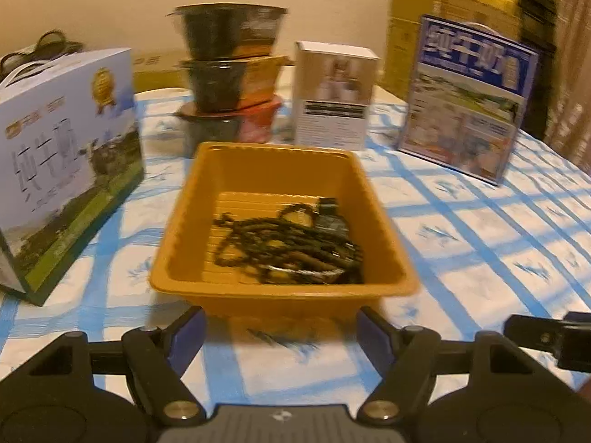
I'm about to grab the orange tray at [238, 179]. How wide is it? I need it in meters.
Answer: 0.215 meters
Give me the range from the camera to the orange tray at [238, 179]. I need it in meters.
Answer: 0.457 meters
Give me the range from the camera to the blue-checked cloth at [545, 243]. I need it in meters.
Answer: 0.420 meters
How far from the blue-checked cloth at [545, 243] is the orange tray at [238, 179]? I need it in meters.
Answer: 0.487 meters
